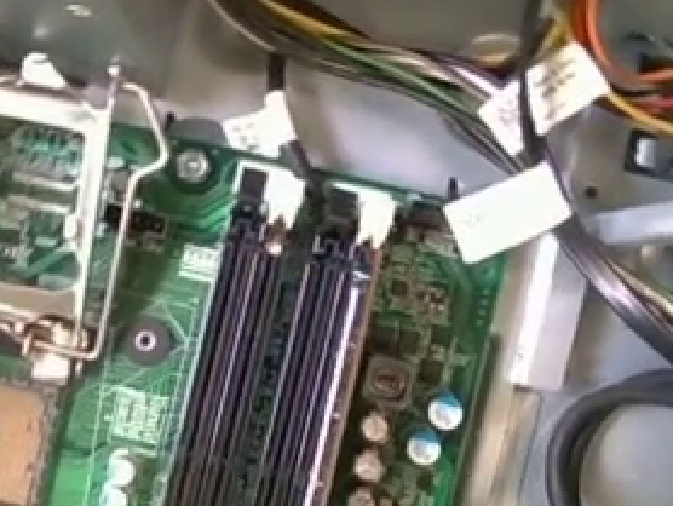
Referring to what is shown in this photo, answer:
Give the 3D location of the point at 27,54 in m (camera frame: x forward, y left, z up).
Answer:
(0.201, 0.066, 0.043)

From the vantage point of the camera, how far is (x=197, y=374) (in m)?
0.22

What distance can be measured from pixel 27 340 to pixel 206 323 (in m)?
0.04

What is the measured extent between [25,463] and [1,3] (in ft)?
0.36

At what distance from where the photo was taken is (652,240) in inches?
7.66

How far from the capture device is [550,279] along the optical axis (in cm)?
24.2

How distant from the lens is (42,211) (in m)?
0.23

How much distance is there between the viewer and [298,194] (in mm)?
213

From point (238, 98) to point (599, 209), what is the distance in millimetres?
93

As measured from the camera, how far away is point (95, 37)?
179 millimetres

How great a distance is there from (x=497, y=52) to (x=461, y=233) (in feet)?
0.21

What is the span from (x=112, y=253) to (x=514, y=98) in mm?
98

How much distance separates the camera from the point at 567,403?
0.812 feet

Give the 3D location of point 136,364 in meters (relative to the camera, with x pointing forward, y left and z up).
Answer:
(0.227, 0.048, -0.027)

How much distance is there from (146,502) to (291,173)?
0.284ft

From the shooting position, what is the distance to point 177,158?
228 mm

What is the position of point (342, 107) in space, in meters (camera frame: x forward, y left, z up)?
(0.242, -0.001, 0.036)

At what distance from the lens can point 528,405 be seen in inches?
9.68
